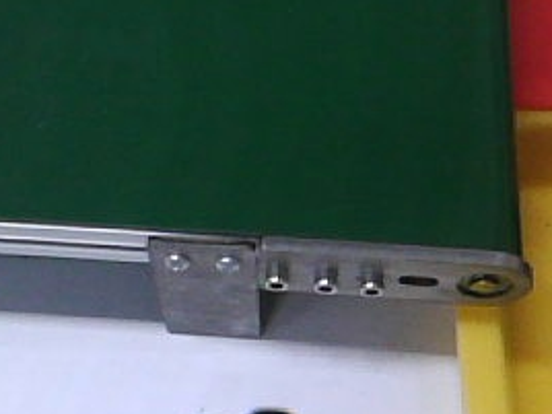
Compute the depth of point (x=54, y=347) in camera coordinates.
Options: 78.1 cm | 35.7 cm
35.7 cm
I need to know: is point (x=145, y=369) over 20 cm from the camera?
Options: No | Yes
Yes
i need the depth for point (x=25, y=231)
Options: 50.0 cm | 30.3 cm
30.3 cm
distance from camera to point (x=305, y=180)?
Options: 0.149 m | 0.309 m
0.309 m
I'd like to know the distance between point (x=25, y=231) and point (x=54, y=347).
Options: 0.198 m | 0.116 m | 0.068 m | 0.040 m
0.068 m
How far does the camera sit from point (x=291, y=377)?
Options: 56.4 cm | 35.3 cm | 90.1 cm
35.3 cm
